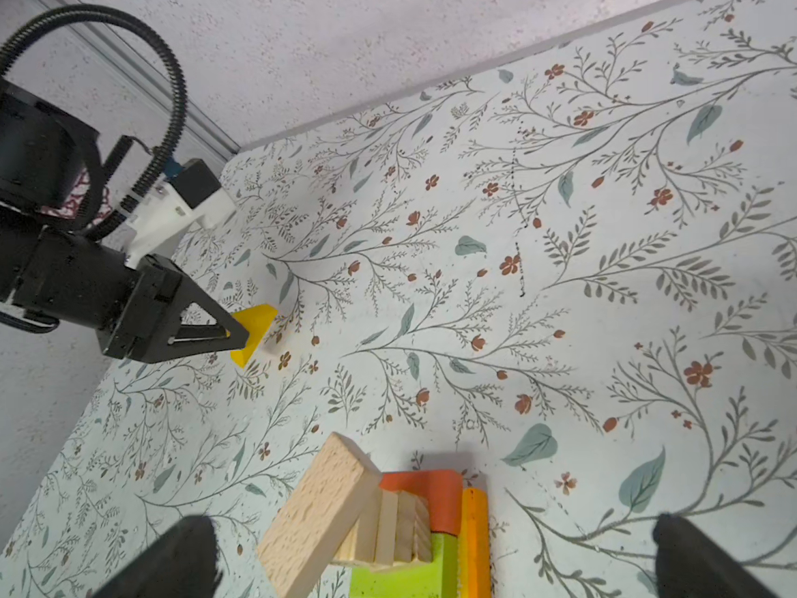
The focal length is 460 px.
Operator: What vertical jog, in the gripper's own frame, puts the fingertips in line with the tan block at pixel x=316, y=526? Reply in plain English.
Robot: The gripper's vertical error to the tan block at pixel x=316, y=526, expressed in its own frame, is 0.086 m down.
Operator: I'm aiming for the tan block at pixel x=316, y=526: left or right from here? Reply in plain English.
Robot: Compared with the jaws, the tan block at pixel x=316, y=526 is off to the left.
